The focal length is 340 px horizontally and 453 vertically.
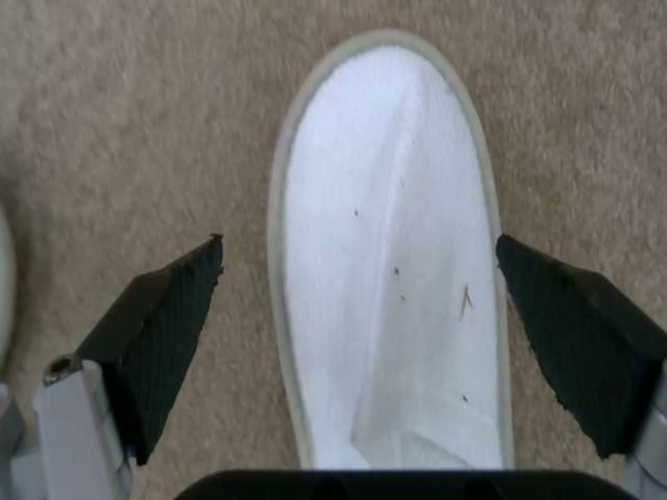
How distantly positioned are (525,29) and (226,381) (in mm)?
201

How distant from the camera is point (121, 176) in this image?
16.3cm

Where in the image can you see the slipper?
[390,278]

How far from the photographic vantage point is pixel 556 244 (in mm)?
162

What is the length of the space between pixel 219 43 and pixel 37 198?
0.11 m

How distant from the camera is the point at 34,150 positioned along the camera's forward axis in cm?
16.4

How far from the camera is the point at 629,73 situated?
0.17 metres

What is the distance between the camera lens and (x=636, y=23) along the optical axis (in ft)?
0.56

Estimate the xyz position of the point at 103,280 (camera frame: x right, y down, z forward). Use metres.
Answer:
(-0.111, 0.011, 0.159)

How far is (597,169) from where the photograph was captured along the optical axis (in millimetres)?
165

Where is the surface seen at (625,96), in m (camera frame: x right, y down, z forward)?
(0.149, -0.059, 0.169)

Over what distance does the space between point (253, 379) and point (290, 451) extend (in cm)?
3.0

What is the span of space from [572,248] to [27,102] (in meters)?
0.28

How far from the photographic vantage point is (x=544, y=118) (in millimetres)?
167

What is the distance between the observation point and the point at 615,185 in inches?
6.48
